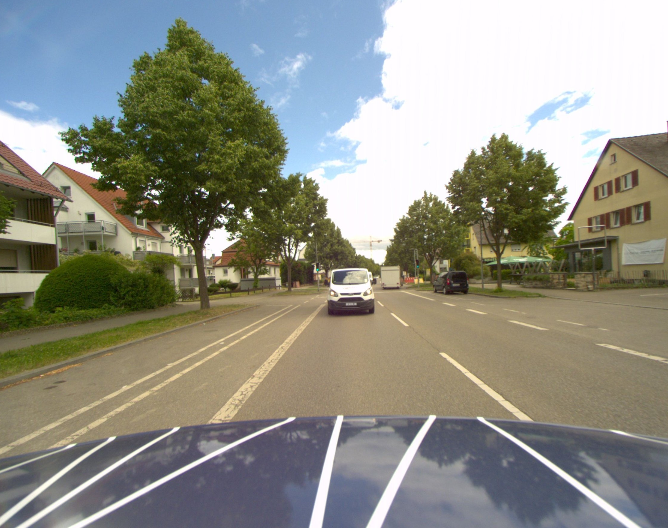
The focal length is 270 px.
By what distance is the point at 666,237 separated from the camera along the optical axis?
1795 centimetres

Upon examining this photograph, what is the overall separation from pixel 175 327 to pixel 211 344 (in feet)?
10.0

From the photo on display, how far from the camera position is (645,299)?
12516mm

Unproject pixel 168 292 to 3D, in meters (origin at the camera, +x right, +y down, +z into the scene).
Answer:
(-8.61, 1.50, 14.43)

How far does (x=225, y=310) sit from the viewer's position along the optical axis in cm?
1404

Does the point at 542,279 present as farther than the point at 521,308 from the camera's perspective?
Yes

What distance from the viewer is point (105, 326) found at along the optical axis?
10104 millimetres

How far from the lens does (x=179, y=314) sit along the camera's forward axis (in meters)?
13.0

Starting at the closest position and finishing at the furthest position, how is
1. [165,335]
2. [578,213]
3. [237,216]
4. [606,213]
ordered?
[165,335] < [237,216] < [606,213] < [578,213]

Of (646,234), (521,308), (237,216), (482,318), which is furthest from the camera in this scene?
(646,234)

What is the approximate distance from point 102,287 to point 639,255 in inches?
1331

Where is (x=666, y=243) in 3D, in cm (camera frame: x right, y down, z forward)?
(2253, -139, 1798)

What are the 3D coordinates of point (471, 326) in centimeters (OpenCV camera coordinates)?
(441, 200, 850)

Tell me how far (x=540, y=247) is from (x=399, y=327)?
4000 cm

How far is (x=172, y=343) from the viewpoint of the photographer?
25.4ft

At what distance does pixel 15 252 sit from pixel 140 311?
1024cm

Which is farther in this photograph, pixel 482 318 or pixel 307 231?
pixel 307 231

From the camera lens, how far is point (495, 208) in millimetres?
15506

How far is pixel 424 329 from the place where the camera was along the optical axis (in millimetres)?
8295

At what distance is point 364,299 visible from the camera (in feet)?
37.8

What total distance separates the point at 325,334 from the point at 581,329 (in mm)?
7353

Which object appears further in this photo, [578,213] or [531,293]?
[578,213]

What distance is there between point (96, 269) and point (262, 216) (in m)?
7.60
